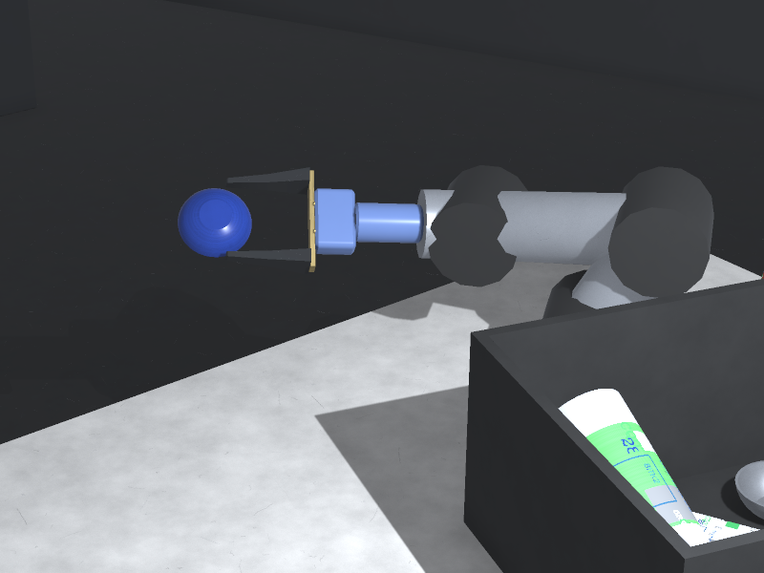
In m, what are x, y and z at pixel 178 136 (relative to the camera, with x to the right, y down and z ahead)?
(-0.532, -0.392, 4.465)

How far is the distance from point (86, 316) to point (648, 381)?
2.005m

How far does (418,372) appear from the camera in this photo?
6.664 ft

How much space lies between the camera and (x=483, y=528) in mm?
1705

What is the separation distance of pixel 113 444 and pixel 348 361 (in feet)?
1.048

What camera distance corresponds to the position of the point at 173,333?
3.485 meters

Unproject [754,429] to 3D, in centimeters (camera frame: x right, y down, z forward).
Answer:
(40.0, 15.3, 183.6)

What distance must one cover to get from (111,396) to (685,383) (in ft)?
5.590

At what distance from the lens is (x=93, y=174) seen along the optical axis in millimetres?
4230

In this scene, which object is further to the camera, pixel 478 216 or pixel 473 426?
pixel 478 216

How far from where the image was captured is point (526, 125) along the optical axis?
14.951 feet

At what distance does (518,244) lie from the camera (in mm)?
1917

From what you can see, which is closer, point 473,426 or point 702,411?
point 473,426

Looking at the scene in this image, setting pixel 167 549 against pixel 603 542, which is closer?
pixel 603 542

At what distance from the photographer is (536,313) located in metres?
2.171

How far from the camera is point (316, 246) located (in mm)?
1945

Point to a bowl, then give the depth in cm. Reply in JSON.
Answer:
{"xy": [214, 222], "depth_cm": 193.4}

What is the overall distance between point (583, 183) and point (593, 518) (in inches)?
110.03
